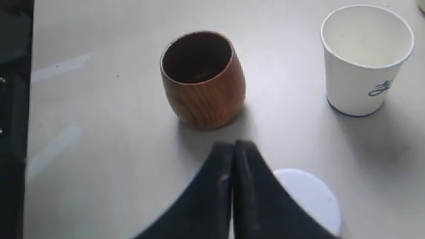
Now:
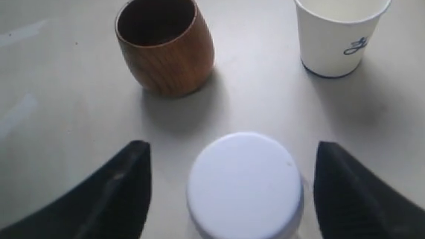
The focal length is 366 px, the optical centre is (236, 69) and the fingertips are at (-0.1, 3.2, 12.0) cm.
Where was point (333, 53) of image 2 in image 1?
[358, 94]
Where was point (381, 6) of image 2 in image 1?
[404, 53]
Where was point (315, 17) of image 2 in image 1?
[343, 61]
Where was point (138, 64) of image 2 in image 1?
[178, 99]
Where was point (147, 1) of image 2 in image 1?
[188, 42]
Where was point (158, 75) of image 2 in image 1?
[196, 109]
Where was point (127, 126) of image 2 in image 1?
[165, 155]
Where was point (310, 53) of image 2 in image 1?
[336, 94]
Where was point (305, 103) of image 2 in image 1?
[331, 140]
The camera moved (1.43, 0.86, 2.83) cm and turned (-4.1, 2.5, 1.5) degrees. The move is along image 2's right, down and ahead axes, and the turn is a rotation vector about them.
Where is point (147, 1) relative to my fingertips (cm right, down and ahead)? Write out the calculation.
Match in image 1: (188, 42)
Lens distortion: small
Without the rotation = (188, 42) rotated by (4.1, -2.5, -1.5) degrees = (170, 17)
Disparity in x = 170 - 147 = 23 px
Pixels from centre = 170 - 236 = -66 px
Depth = (focal length * move right - pixels from centre * move ahead) / disparity = (366 * 1.43 - (-66) * 2.83) / 23 = (523.38 - (-186.78)) / 23 = 710.16 / 23 = 30.9 cm
Right of the camera = (x - centre x) * depth / focal length = (147 - 236) * 30.9 / 366 = -7.5 cm
Down from the camera = (y - centre y) * depth / focal length = (1 - 69) * 30.9 / 366 = -5.7 cm
From the fingertips = (right, down, depth) - fingertips = (-7.5, -5.7, 30.9) - (-0.1, 3.2, 12.0) = (-7.4, -8.9, 18.9) cm
Would the fingertips close on that exact spot? no
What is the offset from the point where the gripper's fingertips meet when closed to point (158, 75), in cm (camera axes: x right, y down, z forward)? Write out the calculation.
Match in image 1: (196, 109)
Lens distortion: small
Without the rotation = (196, 109) rotated by (4.1, -2.5, -1.5) degrees = (181, 84)
Disparity in x = 181 - 158 = 23 px
Pixels from centre = 181 - 236 = -55 px
Depth = (focal length * move right - pixels from centre * move ahead) / disparity = (366 * 1.43 - (-55) * 2.83) / 23 = (523.38 - (-155.65)) / 23 = 679.03 / 23 = 29.5 cm
Right of the camera = (x - centre x) * depth / focal length = (158 - 236) * 29.5 / 366 = -6.3 cm
Down from the camera = (y - centre y) * depth / focal length = (75 - 69) * 29.5 / 366 = 0.5 cm
From the fingertips = (right, down, depth) - fingertips = (-6.3, 0.5, 29.5) - (-0.1, 3.2, 12.0) = (-6.2, -2.7, 17.5) cm
Would the fingertips close on that exact spot? no
